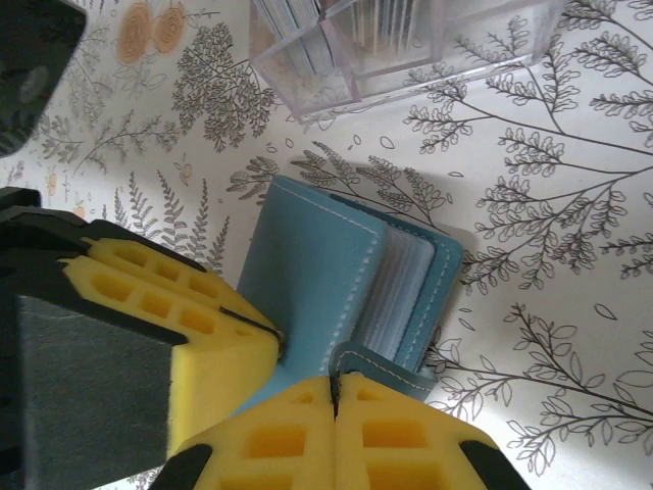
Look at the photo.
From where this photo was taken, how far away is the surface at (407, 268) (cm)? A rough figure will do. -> 12
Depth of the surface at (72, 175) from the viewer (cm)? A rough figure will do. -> 29
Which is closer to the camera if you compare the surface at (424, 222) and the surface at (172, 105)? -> surface at (424, 222)
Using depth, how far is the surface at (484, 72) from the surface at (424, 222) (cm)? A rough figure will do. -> 5
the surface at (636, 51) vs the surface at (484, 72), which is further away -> surface at (484, 72)
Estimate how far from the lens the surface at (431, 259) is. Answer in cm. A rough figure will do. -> 12
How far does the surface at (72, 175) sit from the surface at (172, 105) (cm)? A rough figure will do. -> 13
